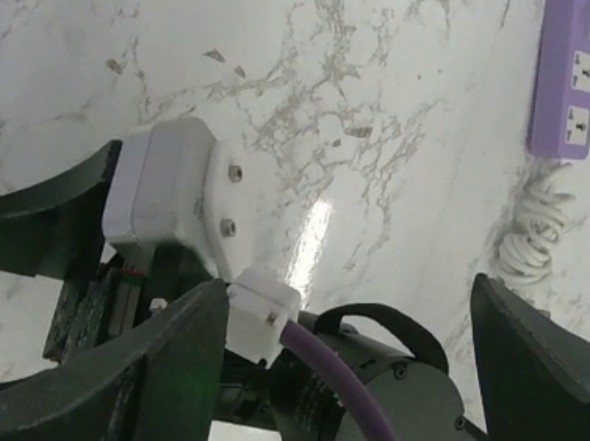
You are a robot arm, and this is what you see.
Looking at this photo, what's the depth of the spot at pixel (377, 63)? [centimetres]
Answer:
45.6 centimeters
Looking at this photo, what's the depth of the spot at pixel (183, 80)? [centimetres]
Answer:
38.3 centimeters
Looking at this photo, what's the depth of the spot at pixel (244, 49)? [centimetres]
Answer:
40.0 centimeters
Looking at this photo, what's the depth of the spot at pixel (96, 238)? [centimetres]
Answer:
26.3 centimeters
